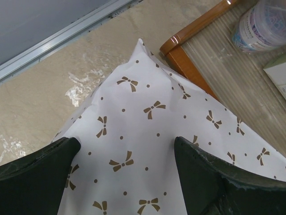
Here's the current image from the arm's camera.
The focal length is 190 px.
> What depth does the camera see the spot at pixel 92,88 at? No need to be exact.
~24 cm
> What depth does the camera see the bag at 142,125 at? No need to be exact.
~15 cm
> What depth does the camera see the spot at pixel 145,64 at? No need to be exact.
~17 cm
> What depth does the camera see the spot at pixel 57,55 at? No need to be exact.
~24 cm
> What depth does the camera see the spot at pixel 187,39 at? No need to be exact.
~25 cm
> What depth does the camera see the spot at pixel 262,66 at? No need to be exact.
~28 cm
